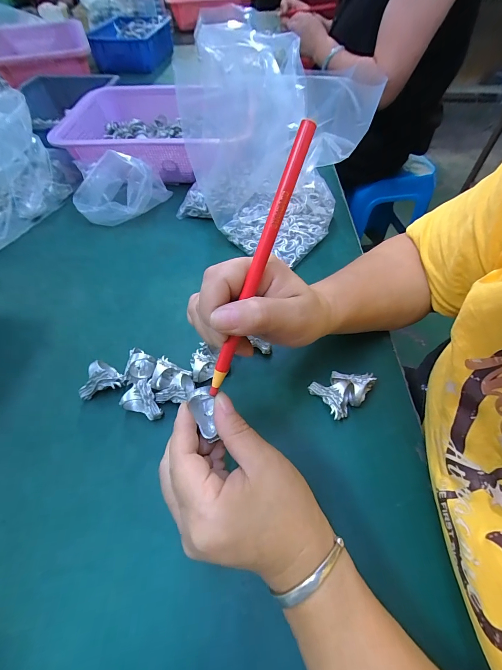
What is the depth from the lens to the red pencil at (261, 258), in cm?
17.7
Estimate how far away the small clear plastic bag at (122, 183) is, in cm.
43.4
